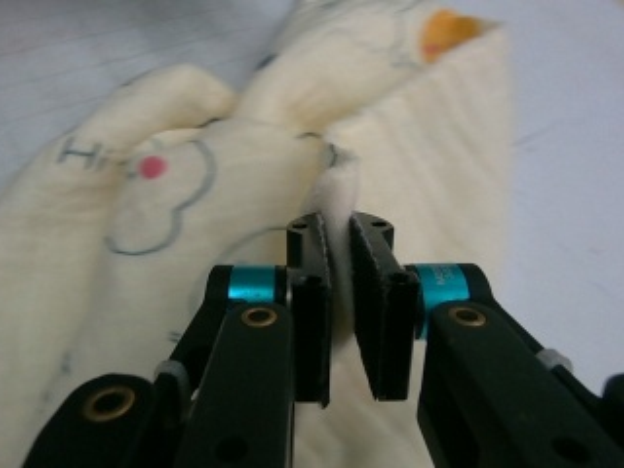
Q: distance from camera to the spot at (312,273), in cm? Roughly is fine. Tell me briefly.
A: From where the picture was taken, the spot at (312,273) is about 8 cm away.
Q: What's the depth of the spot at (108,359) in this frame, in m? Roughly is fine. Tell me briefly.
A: The range from the camera to the spot at (108,359) is 0.10 m.
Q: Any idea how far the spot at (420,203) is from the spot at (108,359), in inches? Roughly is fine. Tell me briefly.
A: The real-world distance between the spot at (420,203) and the spot at (108,359) is approximately 5 in.
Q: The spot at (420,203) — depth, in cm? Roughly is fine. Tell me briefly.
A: The estimated depth of the spot at (420,203) from the camera is 17 cm.
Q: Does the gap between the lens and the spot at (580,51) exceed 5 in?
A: Yes
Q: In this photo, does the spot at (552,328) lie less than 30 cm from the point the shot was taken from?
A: Yes
